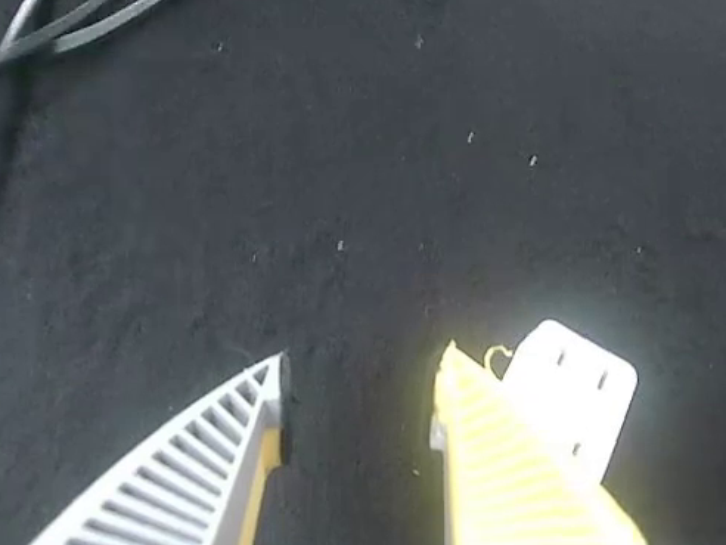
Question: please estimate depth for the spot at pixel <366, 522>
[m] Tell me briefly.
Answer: The estimated depth of the spot at pixel <366, 522> from the camera is 0.156 meters.

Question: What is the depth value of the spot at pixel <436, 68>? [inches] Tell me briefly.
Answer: The camera is separated from the spot at pixel <436, 68> by 8.7 inches.

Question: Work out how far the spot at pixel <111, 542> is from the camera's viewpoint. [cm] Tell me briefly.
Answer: In camera coordinates, the spot at pixel <111, 542> has a depth of 8.0 centimeters.

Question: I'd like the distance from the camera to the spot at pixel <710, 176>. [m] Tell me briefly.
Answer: The spot at pixel <710, 176> appears at a camera distance of 0.212 meters.

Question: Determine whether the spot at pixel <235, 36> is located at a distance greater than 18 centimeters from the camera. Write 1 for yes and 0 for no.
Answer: 1

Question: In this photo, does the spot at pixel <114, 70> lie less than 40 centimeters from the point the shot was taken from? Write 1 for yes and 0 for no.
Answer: 1

